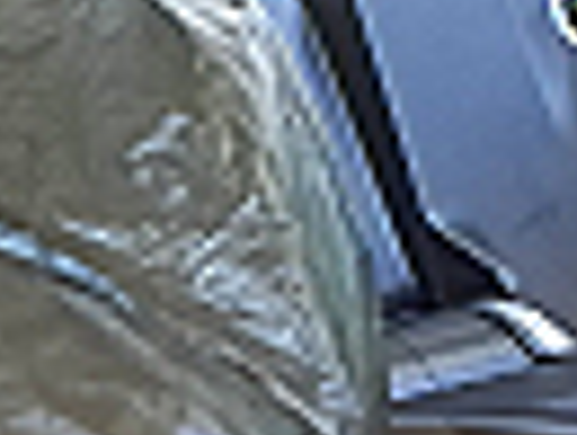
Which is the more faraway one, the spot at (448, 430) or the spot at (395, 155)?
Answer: The spot at (395, 155)
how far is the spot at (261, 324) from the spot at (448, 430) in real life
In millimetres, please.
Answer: Approximately 158 mm
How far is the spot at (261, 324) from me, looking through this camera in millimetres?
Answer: Approximately 146 mm
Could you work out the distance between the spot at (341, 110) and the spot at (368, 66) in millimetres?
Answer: Approximately 34 mm
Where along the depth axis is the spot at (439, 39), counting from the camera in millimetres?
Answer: Approximately 595 mm
